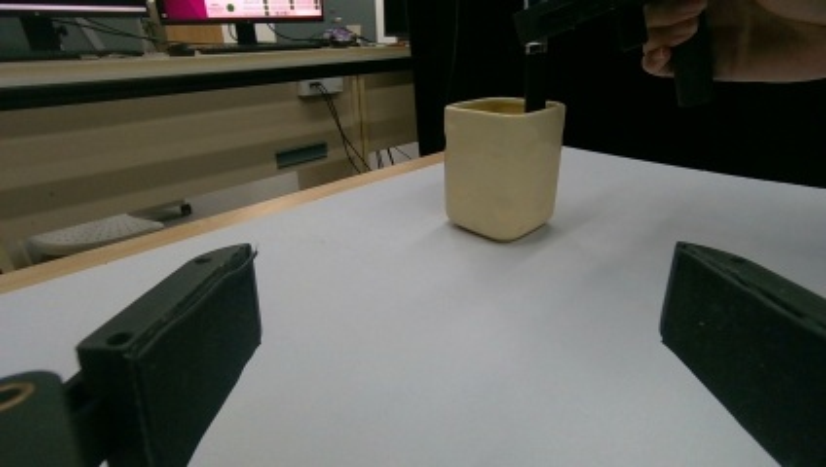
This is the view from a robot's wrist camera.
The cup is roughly 3.8 inches across.
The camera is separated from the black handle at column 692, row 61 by 11.9 inches.
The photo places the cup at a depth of 12.7 inches.
